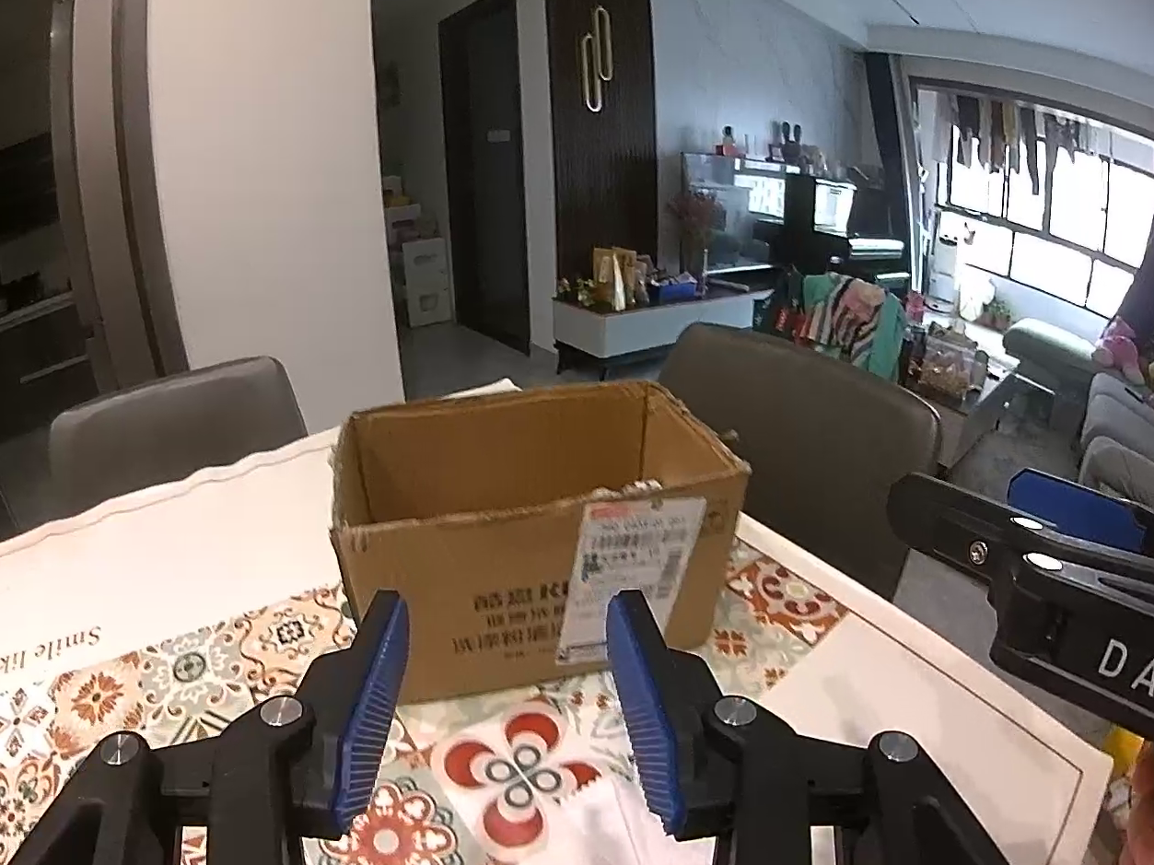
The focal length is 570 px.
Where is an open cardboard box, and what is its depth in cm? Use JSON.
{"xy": [505, 573], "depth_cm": 29.8}
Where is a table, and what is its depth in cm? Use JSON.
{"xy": [192, 534], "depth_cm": 52.1}
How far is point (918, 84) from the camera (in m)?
2.898
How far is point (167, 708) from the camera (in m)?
0.330
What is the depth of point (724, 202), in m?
2.831
